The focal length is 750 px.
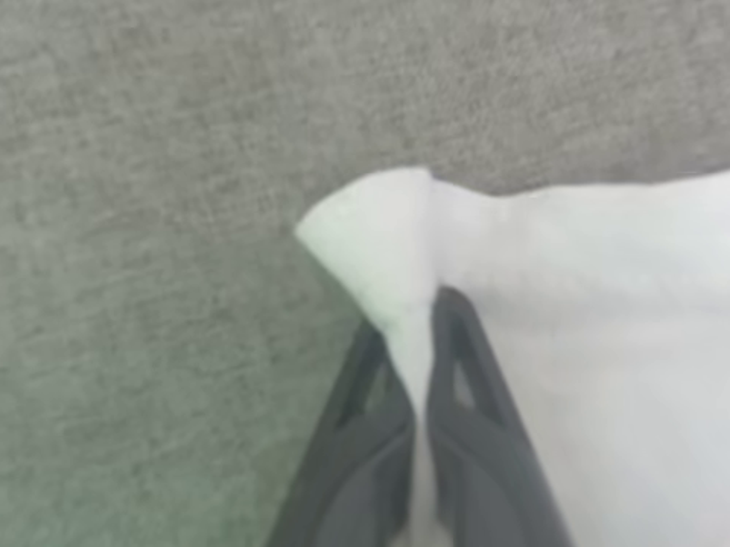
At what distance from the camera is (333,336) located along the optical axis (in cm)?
11.6

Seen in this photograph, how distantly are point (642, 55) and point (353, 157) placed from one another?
0.172ft

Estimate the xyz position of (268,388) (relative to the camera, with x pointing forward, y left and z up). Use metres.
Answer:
(0.115, 0.014, -0.017)

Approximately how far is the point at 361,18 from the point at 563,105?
36 mm

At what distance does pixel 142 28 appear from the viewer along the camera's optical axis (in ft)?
0.376

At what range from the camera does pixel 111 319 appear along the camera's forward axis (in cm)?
11.3

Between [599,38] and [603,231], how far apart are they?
3.4 cm

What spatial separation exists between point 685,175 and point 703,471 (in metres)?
0.049

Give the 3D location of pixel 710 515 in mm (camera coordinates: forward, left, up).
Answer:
(109, -52, -37)

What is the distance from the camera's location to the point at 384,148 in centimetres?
11.7

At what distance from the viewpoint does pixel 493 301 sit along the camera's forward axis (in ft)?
0.361

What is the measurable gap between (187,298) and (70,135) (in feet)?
0.095

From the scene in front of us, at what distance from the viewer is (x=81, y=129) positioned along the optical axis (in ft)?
0.372

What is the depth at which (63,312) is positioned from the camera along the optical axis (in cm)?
11.3

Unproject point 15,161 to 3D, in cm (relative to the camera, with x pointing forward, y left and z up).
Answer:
(11.2, 5.0, 1.6)

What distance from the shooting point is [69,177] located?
113 mm

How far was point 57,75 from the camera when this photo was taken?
0.372ft
